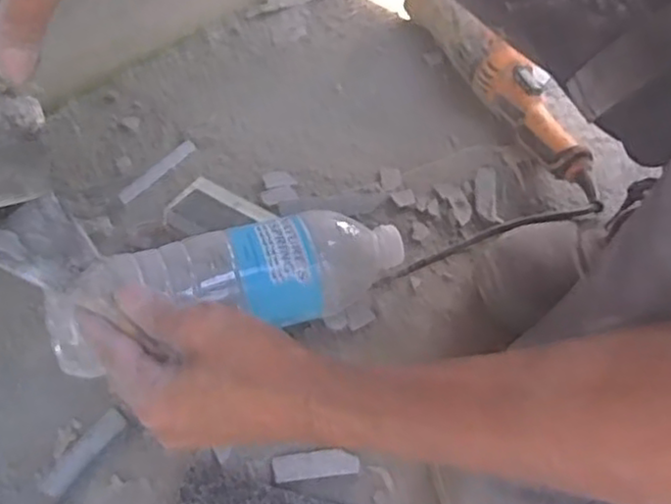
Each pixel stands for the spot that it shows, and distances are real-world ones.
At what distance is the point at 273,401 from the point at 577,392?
0.465ft

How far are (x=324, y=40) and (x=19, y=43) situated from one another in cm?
50.4

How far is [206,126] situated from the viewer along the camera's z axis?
679 millimetres

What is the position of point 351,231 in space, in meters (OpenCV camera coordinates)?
(0.011, -0.015, 0.526)

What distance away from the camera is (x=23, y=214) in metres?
0.397

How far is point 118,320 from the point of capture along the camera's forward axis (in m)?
0.401

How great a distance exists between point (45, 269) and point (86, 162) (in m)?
0.268

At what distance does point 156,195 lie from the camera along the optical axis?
612 millimetres

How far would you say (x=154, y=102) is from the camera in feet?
2.280

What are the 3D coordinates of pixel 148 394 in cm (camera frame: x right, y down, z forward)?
(-9.6, 7.3, 35.7)

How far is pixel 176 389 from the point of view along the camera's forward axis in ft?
1.159

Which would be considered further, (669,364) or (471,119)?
(471,119)

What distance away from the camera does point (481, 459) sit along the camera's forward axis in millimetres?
323

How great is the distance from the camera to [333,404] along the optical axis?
1.127 feet

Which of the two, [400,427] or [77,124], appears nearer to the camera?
[400,427]

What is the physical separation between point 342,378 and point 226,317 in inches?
2.75

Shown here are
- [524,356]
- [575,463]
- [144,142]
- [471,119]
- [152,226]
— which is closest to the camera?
[575,463]

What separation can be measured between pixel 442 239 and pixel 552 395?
11.54 inches

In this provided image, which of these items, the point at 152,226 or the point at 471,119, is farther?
the point at 471,119

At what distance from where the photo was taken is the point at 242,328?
1.192 feet

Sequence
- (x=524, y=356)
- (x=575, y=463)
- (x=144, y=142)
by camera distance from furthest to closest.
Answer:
1. (x=144, y=142)
2. (x=524, y=356)
3. (x=575, y=463)

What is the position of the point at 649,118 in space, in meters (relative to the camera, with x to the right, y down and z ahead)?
(0.197, -0.084, 0.455)

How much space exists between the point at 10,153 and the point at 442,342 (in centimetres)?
33.2
